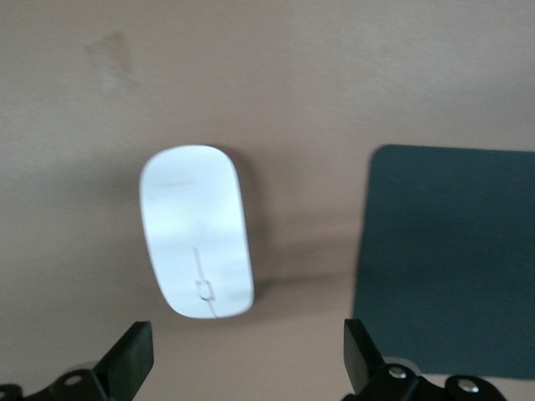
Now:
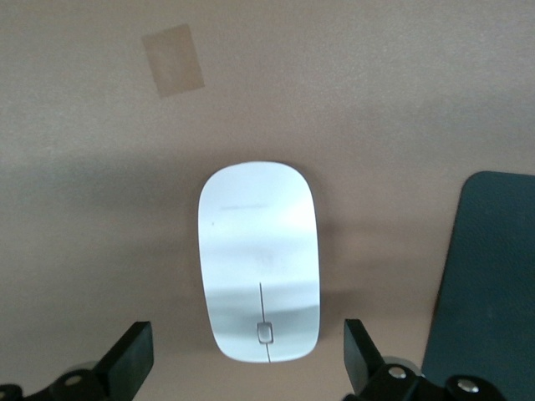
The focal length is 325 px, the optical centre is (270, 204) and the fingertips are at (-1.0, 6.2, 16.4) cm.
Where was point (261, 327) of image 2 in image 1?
[202, 286]
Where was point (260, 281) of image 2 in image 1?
[196, 246]
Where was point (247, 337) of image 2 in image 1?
[193, 296]
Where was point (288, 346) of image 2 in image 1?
[229, 302]
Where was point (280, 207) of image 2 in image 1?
[207, 182]
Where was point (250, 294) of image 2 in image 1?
[189, 258]
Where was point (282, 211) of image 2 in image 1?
[209, 185]
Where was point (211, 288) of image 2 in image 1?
[156, 256]
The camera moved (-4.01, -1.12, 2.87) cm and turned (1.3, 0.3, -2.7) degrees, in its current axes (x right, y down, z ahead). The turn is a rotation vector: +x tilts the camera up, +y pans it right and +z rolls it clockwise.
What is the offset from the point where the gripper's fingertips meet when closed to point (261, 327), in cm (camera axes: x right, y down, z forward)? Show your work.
In image 1: (202, 286)
Lens distortion: small
Without the rotation = (202, 286) rotated by (-1.3, -0.3, 2.7) degrees = (196, 291)
Shift in x = 196 - 261 = -65 px
Pixels from centre = 196 - 270 = -74 px
Depth = (focal length * move right - pixels from centre * move ahead) / shift = (325 * (-4.01) - (-74) * 2.87) / (-65) = (-1303.25 - (-212.38)) / (-65) = -1090.87 / (-65) = 16.8 cm
Right of the camera = (x - centre x) * depth / focal length = (261 - 270) * 16.8 / 325 = -0.5 cm
Down from the camera = (y - centre y) * depth / focal length = (327 - 204) * 16.8 / 325 = 6.4 cm
From the fingertips = (right, down, depth) - fingertips = (-0.5, 6.4, 16.8) - (-1.0, 6.2, 16.4) = (0.5, 0.2, 0.4) cm
Would closing now pinch that exact spot? yes
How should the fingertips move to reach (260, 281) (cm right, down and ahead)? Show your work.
In image 1: (196, 246)
Lens distortion: small
Without the rotation = (196, 246) rotated by (-1.3, -0.3, 2.7) degrees = (192, 250)
Shift in x = 192 - 260 = -68 px
Pixels from centre = 192 - 270 = -78 px
Depth = (focal length * move right - pixels from centre * move ahead) / shift = (325 * (-4.01) - (-78) * 2.87) / (-68) = (-1303.25 - (-223.86)) / (-68) = -1079.39 / (-68) = 15.9 cm
Right of the camera = (x - centre x) * depth / focal length = (260 - 270) * 15.9 / 325 = -0.5 cm
Down from the camera = (y - centre y) * depth / focal length = (281 - 204) * 15.9 / 325 = 3.8 cm
From the fingertips = (right, down, depth) - fingertips = (-0.5, 3.8, 15.9) - (-1.0, 6.2, 16.4) = (0.5, -2.4, -0.5) cm
Would closing now pinch that exact spot? no
